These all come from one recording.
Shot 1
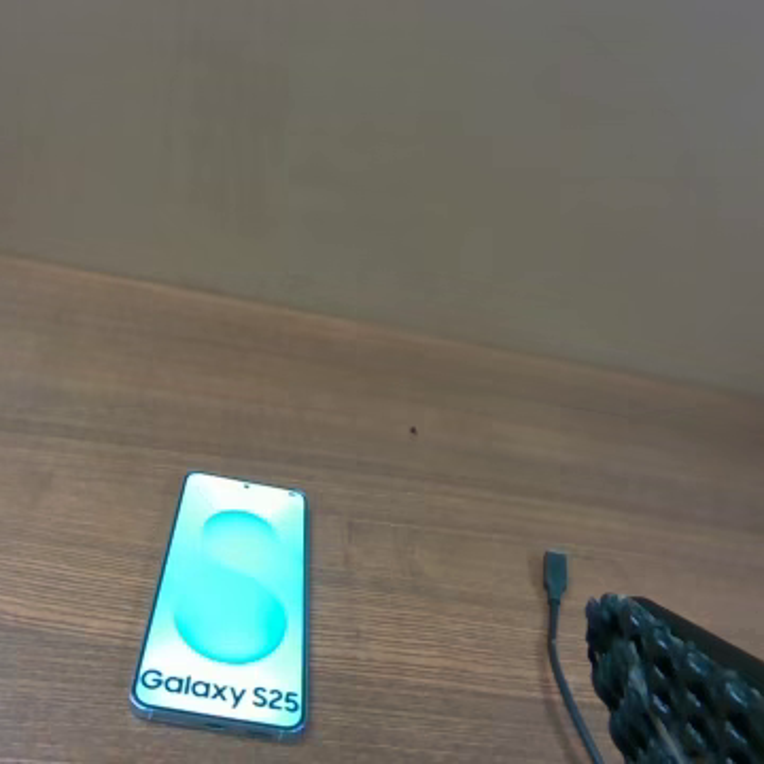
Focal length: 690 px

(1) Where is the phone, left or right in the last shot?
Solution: left
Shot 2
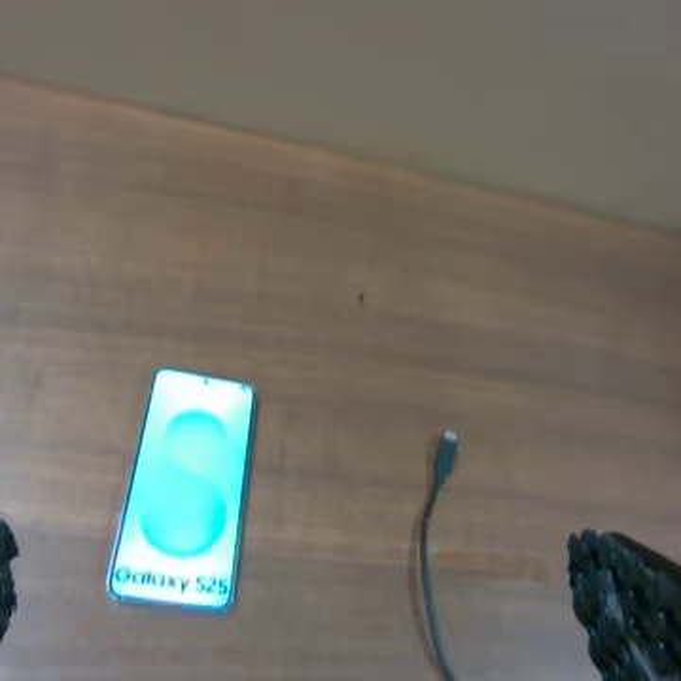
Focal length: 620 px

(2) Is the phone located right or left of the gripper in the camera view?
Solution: left
